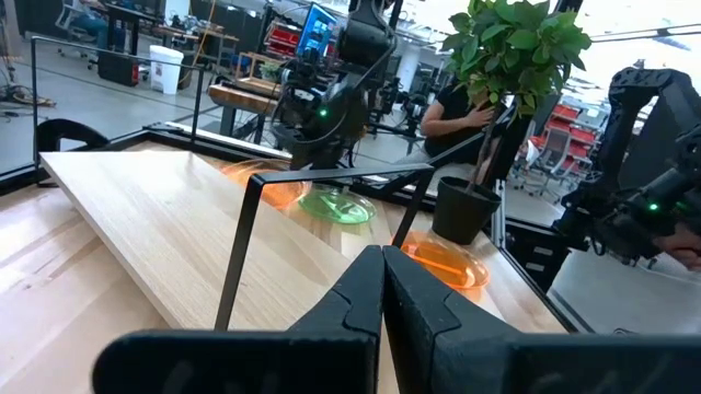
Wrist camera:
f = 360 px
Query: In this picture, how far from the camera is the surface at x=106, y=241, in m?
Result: approx. 0.331 metres
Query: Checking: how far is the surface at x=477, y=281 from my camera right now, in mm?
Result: approx. 535 millimetres
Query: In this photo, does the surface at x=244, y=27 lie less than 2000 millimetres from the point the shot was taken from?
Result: no
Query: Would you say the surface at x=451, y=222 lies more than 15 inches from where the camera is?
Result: yes
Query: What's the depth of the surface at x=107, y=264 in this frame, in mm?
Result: approx. 360 millimetres
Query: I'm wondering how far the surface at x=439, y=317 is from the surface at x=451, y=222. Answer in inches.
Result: approx. 24.8 inches
